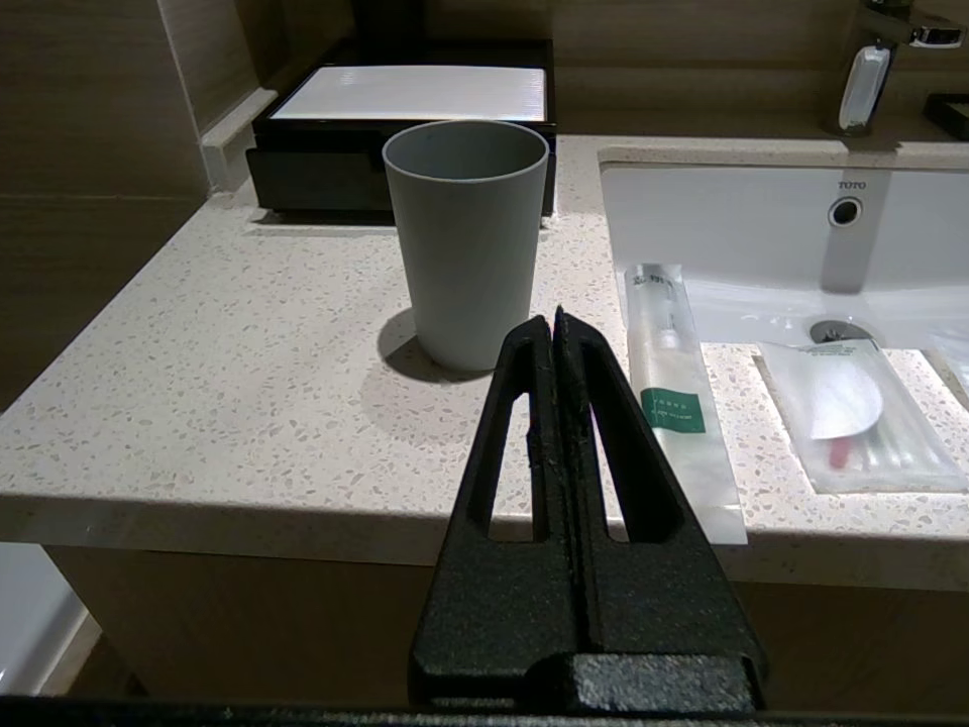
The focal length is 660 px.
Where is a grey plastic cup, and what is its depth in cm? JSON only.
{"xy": [463, 165], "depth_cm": 34.3}
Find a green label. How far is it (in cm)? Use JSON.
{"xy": [670, 407], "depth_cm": 31.4}
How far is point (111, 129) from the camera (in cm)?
50.2
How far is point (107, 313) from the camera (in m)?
0.394
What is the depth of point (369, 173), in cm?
46.0
